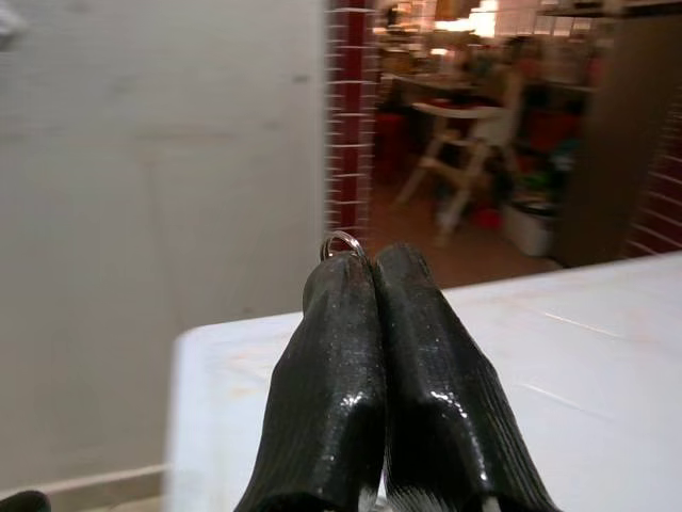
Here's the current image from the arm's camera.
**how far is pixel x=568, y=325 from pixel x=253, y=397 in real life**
About 0.291 metres.

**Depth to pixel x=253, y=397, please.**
About 0.312 metres.

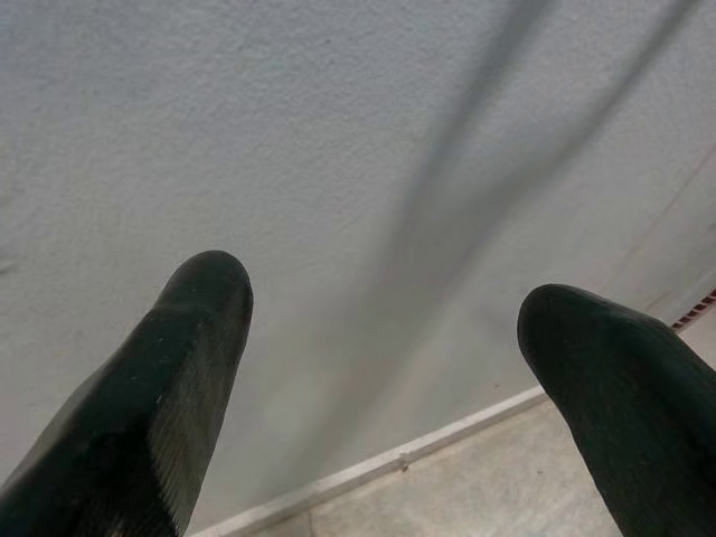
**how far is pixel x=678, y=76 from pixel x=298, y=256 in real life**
About 0.232 metres.

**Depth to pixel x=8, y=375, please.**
About 0.213 metres.

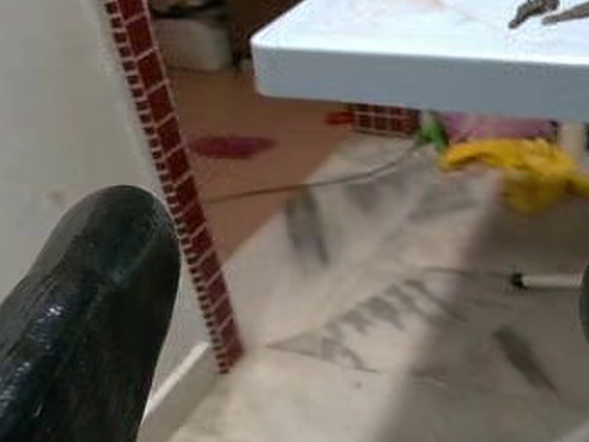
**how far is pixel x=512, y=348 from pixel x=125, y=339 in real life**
About 1.152 metres.

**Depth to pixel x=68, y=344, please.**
About 0.068 metres.

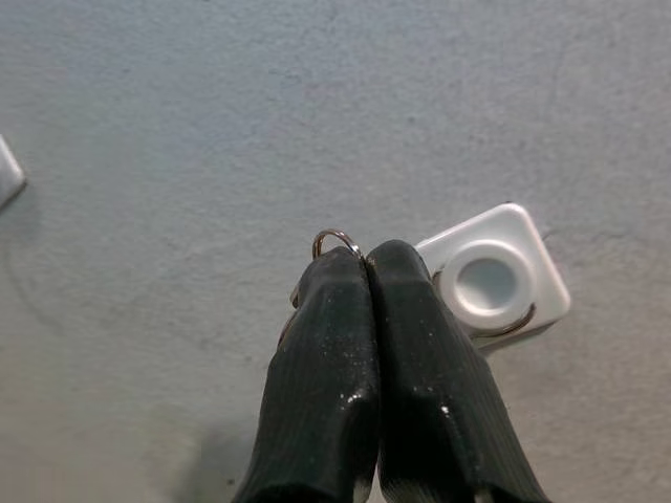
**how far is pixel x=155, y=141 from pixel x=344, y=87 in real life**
About 0.084 metres.

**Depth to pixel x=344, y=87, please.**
About 0.145 metres.

